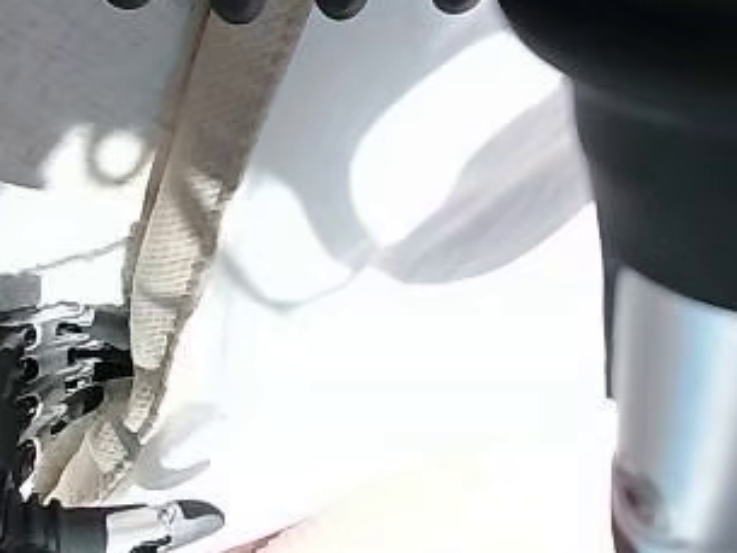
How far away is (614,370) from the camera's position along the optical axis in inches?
3.63

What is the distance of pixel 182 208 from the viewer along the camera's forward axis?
11.59 inches

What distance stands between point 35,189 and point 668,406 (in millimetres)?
283

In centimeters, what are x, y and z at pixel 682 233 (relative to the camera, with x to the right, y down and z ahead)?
(2.7, -0.4, 7.3)

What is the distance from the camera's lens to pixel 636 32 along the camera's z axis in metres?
0.063

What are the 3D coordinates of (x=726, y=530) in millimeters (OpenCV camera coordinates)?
(37, 26, 90)

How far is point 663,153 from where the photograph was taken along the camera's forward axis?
6.9 cm

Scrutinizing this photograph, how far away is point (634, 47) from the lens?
63mm

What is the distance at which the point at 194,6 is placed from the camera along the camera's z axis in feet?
0.948

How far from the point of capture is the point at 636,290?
3.21 inches

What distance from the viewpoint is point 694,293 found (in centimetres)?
7.6

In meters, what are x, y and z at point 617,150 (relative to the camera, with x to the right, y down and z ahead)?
(0.022, -0.012, 0.072)

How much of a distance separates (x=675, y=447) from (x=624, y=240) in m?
0.024

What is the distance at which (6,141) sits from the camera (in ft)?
0.923
